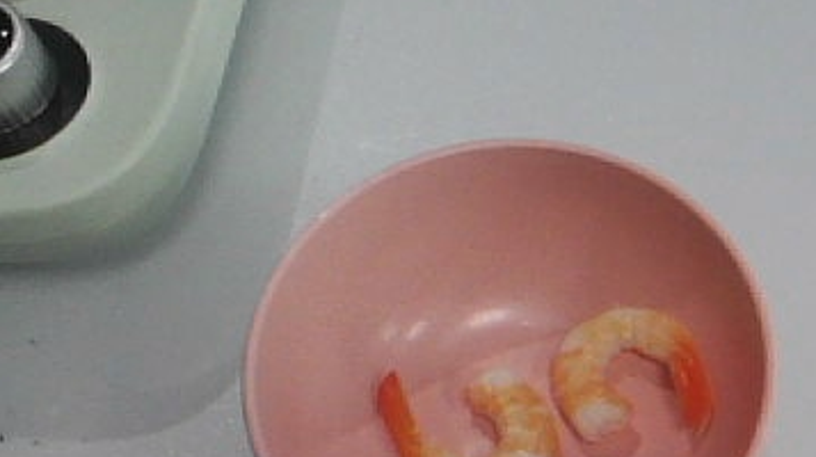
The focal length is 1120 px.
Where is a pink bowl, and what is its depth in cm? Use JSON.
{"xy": [453, 270], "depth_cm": 33.1}
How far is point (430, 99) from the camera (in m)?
0.39
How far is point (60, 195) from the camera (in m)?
0.31
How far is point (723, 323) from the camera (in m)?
0.31
